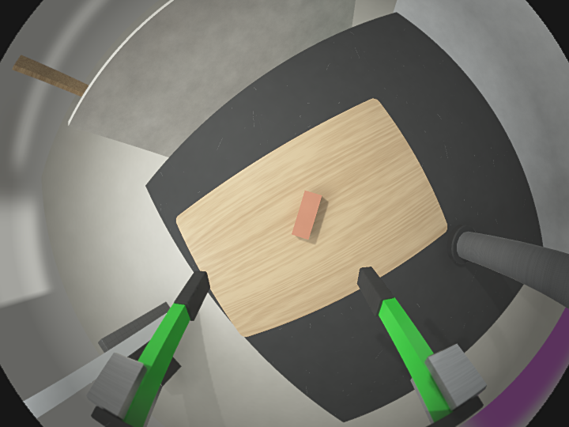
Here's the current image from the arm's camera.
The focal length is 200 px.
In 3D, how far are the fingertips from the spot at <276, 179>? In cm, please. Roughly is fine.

29 centimeters

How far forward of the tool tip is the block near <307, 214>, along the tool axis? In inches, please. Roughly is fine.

9 inches

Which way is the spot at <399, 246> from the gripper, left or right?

right

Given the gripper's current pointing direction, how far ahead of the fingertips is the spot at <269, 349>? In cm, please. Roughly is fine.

19 centimeters

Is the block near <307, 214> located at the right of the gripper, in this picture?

yes

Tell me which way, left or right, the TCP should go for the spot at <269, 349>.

left

